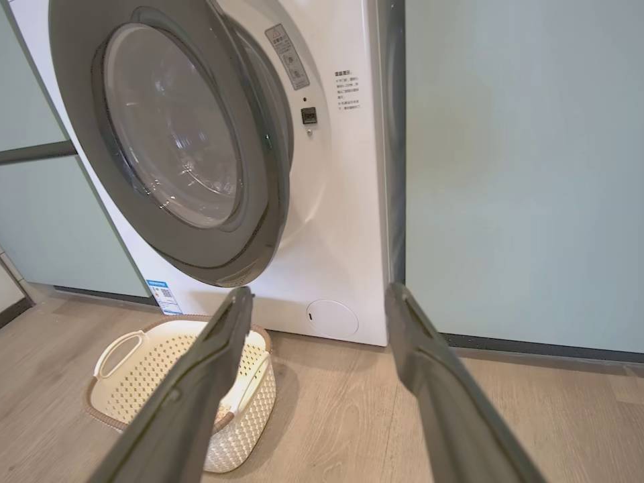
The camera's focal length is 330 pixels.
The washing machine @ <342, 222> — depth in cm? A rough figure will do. Close to 54 centimetres.
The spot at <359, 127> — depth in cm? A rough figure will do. Close to 45 centimetres.
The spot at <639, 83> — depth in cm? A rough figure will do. Close to 35 centimetres.
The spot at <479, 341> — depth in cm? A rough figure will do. Close to 61 centimetres.
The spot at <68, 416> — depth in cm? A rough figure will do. Close to 67 centimetres.
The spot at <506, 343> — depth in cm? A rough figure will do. Close to 60 centimetres.
